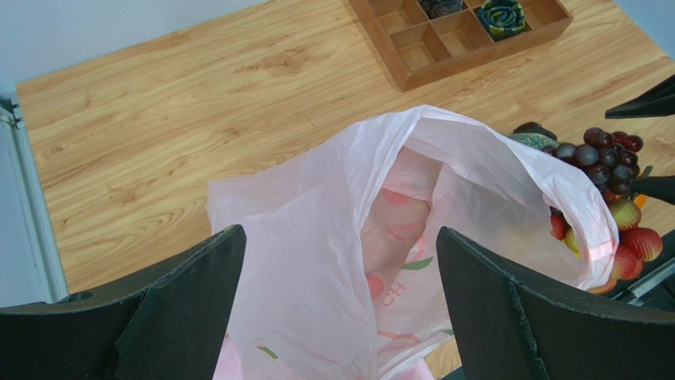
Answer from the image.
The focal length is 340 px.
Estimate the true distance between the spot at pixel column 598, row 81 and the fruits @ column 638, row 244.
Roughly 396 millimeters
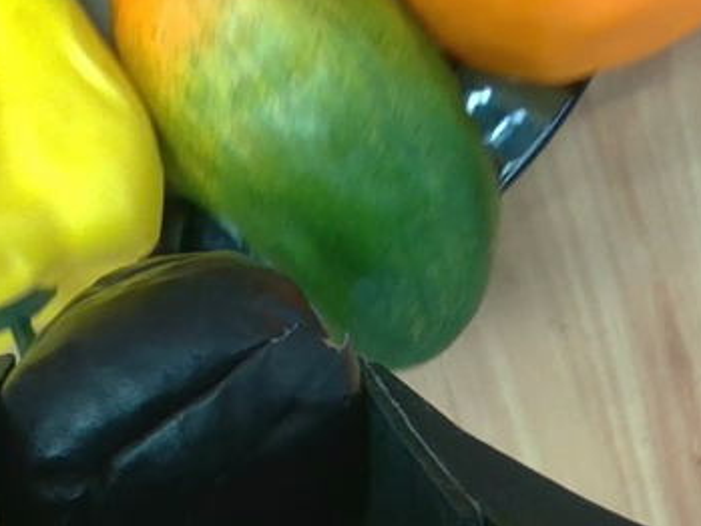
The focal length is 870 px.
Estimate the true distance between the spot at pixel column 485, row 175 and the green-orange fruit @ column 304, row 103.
Roughly 43 millimeters
